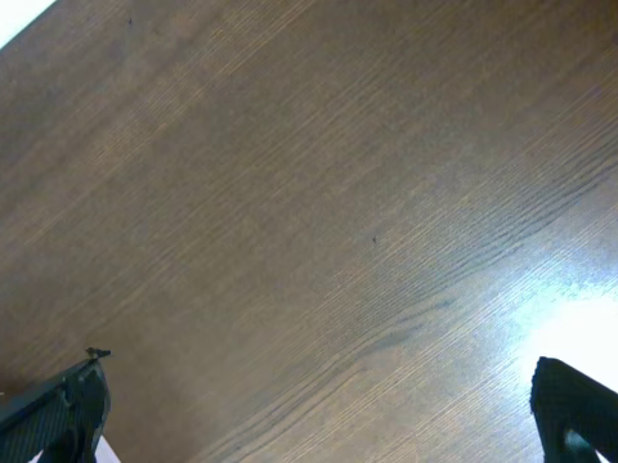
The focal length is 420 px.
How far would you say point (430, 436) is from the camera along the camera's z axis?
0.37 metres

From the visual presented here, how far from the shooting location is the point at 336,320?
367mm

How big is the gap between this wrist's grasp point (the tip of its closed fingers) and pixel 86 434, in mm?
48

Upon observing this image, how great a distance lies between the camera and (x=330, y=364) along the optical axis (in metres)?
0.37

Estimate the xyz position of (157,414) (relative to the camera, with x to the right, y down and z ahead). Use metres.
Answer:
(-0.136, 0.165, 0.374)

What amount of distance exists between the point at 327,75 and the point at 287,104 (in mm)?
43

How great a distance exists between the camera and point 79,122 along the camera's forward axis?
37.0 cm

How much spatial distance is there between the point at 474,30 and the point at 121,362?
426 millimetres

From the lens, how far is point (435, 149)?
1.183ft

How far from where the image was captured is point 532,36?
1.166ft

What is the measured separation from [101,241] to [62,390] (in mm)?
325

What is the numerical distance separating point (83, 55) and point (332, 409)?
38.5 centimetres

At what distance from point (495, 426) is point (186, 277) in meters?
0.30

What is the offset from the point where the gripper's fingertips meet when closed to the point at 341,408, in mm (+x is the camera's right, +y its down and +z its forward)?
(29, 122, 274)

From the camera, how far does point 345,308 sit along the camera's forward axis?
0.37 metres

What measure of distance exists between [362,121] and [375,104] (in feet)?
0.06

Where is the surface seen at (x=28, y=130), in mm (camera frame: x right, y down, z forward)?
(-251, -91, 372)

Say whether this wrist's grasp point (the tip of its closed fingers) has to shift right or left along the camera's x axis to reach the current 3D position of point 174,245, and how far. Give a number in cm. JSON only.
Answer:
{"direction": "left", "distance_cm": 11.9}

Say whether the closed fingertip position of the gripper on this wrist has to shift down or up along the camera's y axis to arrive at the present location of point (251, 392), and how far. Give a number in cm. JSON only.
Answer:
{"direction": "down", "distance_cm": 10.9}

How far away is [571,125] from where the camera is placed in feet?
1.17

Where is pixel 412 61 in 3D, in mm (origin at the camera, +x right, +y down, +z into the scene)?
(90, -147, 359)

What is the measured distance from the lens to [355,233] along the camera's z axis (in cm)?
36.4
